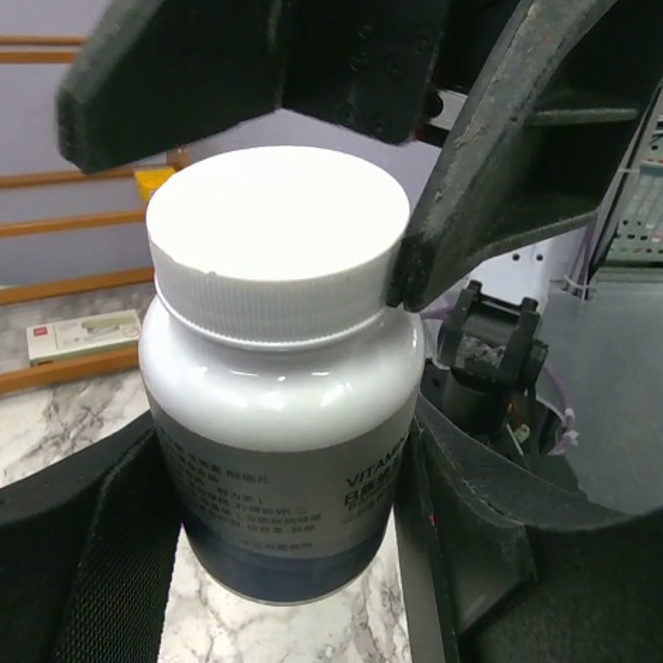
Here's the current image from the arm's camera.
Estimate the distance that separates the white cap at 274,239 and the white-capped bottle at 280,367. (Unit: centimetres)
1.8
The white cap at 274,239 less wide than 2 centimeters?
No.
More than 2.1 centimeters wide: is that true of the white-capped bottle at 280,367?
Yes.
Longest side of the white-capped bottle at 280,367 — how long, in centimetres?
8.9
